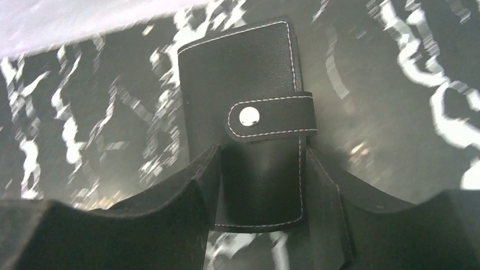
1. Let me know the depth of the card holder located at x=250, y=79.
[A] 4 inches [B] 6 inches [C] 8 inches [D] 2 inches
[B]
2. What's the span of the card holder located at x=250, y=79 along its longest direction?
[A] 4 inches [B] 8 inches [C] 15 inches [D] 2 inches
[A]
